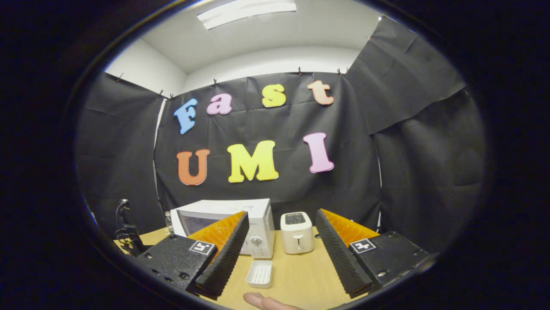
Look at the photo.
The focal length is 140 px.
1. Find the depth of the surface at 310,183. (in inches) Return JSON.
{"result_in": 34}
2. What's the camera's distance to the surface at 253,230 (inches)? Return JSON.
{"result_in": 17}
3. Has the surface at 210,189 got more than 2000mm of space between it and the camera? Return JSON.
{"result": false}
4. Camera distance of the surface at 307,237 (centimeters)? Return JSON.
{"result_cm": 44}
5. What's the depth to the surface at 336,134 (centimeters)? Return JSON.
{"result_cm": 91}
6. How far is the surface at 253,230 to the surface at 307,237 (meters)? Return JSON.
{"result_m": 0.21}
